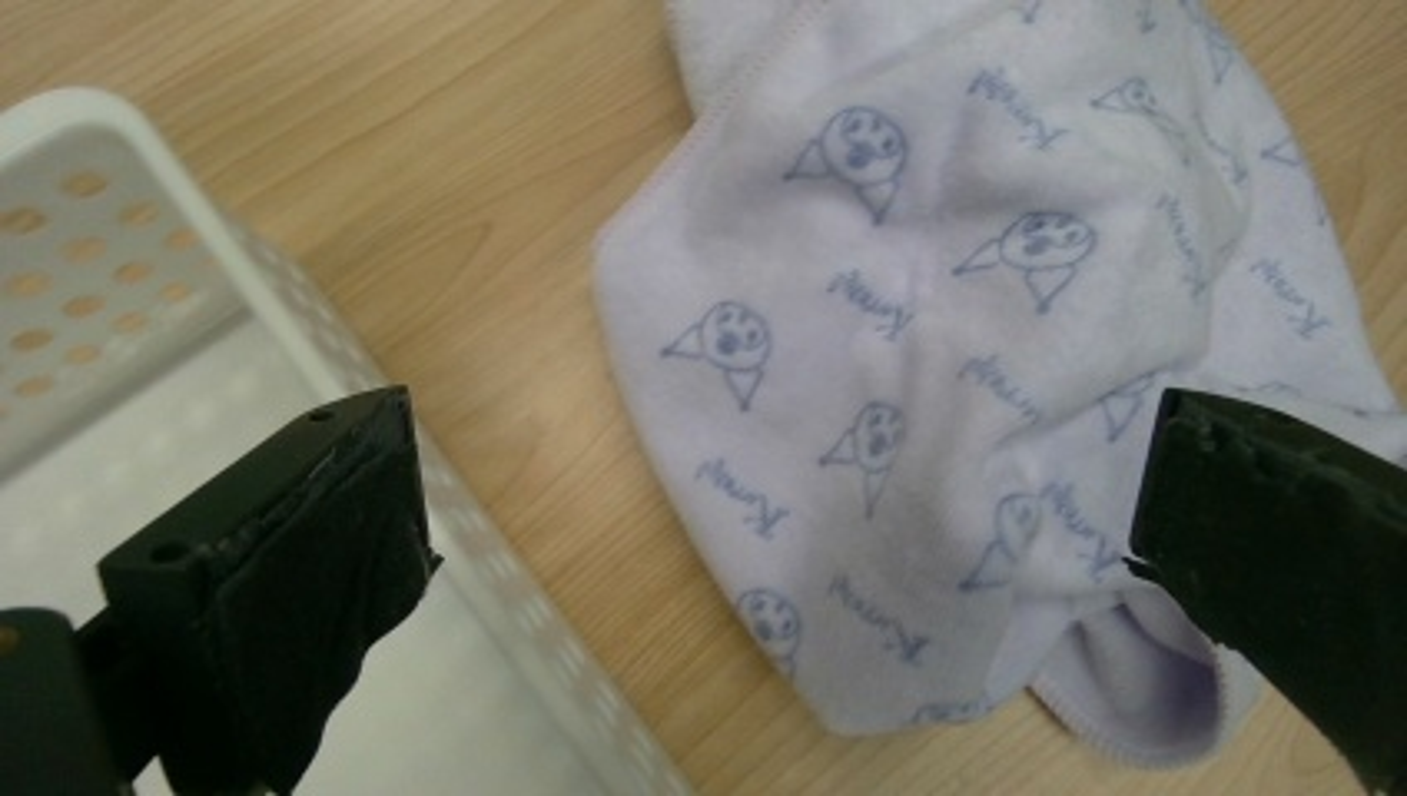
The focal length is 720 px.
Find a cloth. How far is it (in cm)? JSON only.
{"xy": [930, 379], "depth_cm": 16.5}
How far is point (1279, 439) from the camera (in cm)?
7.1
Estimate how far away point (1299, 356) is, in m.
0.20
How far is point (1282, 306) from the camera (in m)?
0.21
